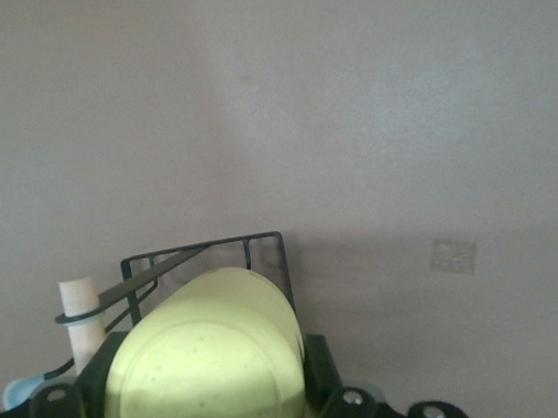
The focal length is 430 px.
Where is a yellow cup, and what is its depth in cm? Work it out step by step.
Location: (205, 384)
Edges: (111, 364), (302, 364)
Span in the image = 302 − 111 = 191 px
Physical span ≈ 5.7 cm
Depth = focal length × physical span / span in the image = 430 × 5.7 / 191 = 12.8 cm
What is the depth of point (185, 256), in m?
0.314
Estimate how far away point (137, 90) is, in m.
0.347
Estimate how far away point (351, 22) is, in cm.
31.3
